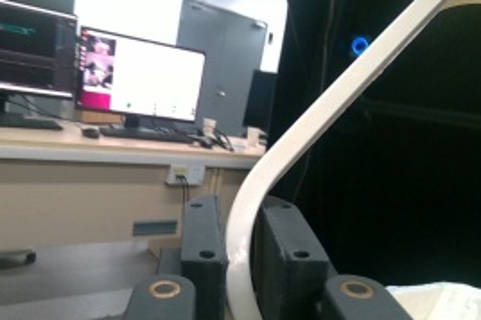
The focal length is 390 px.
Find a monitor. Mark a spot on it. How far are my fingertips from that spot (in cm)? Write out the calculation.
Where the fingertips would meet: pixel (231, 232), depth: about 11.4 cm
Monitor: pixel (140, 76), depth: about 177.6 cm
Ahead = object depth - fingertip depth = 177.6 - 11.4 = 166.2 cm
Right of the fingertips: about -27.2 cm
Down from the fingertips: about -59.9 cm
Total distance = sqrt(ahead^2 + right^2 + down^2) = sqrt(166.2^2 + (-27.2)^2 + (-59.9)^2) = 178.7 cm
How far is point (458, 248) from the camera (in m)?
1.21
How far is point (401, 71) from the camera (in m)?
1.36
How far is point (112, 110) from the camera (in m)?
1.78
